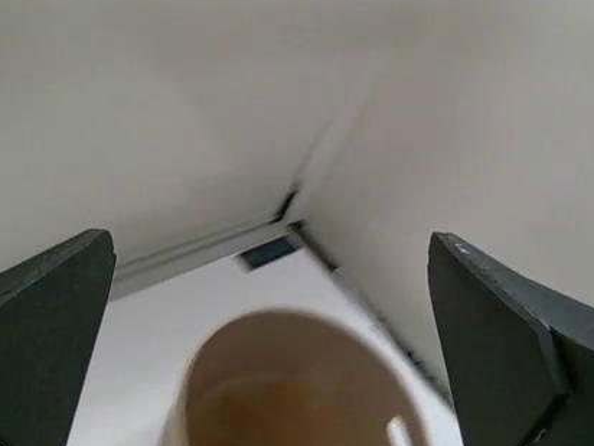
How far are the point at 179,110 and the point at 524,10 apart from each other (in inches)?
16.24

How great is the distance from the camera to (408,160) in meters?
0.806

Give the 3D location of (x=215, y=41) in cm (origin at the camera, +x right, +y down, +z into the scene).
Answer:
(-8.0, -17.7, 54.0)

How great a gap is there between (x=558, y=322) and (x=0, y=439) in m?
0.092

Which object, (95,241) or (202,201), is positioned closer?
(95,241)

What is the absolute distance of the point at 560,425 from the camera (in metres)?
0.080

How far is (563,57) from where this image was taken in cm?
62.8

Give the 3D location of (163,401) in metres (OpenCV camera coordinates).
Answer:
(-0.146, 0.194, 0.630)

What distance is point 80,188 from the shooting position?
570 millimetres

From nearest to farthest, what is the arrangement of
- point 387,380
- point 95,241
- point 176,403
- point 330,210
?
point 95,241 → point 176,403 → point 387,380 → point 330,210

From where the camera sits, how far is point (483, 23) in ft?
2.228

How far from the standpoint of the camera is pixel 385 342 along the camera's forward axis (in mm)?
829

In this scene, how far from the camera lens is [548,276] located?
0.692 meters

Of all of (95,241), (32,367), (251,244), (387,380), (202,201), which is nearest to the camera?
(32,367)

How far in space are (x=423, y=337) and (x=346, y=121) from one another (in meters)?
0.344

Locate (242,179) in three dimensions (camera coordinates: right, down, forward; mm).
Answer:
(-74, -60, 774)

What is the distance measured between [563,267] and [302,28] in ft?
1.392

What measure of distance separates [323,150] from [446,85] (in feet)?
0.693

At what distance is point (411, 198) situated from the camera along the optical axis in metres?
0.821

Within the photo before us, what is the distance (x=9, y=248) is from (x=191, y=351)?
0.239m

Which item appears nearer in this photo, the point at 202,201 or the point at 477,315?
the point at 477,315

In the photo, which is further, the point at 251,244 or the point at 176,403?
the point at 251,244

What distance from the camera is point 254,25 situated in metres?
0.559
